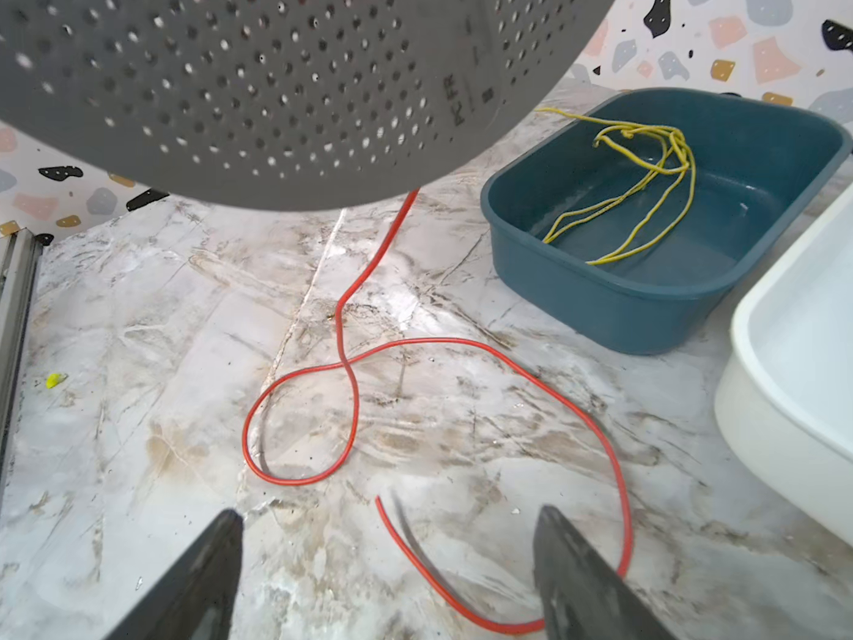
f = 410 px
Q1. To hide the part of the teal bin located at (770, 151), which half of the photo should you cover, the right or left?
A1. right

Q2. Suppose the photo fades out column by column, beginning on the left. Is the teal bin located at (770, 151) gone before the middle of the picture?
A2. no

